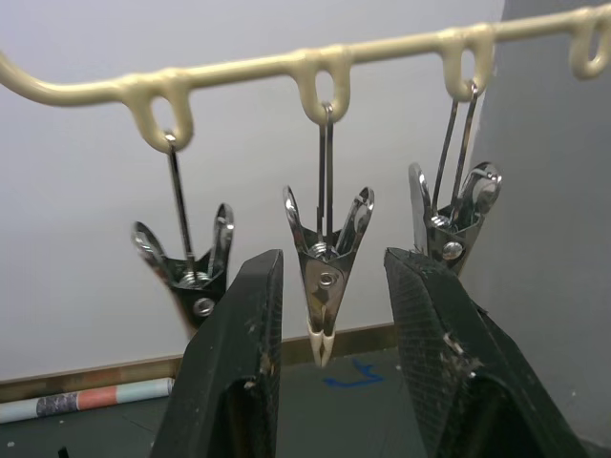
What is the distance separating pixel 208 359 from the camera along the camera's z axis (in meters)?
0.064

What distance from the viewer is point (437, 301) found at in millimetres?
72

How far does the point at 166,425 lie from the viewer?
5.5 cm

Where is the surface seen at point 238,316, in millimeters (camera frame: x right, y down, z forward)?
(-13, 17, 71)

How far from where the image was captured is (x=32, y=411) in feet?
3.044

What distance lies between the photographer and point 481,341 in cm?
6.4

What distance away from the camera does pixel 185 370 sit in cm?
6.3

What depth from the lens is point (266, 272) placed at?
0.280 ft

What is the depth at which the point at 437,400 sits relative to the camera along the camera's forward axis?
0.067 meters

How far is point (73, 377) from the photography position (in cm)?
92.4

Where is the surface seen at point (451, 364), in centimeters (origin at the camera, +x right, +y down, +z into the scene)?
(2.4, 2.3, 6.2)

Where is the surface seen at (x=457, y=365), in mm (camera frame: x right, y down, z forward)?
(25, 22, 61)
